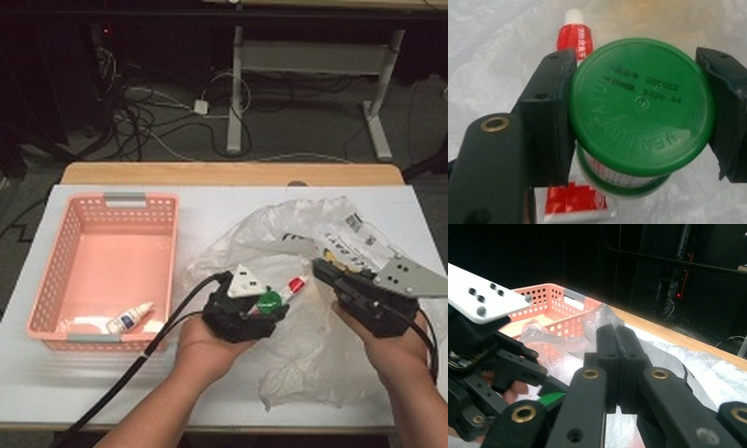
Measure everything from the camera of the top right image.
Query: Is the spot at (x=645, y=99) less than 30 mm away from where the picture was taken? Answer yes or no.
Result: No
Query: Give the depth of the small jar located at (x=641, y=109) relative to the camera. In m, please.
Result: Estimated at 0.073 m.
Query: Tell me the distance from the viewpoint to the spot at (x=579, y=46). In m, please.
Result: 0.189 m or so.
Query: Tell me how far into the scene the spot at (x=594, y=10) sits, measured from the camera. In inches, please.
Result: Its depth is about 8.8 in.
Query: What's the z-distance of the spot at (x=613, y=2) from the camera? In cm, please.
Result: I'd say 22.9 cm.
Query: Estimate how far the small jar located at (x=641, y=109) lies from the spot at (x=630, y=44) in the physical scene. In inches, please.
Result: Estimated: 0.7 in.
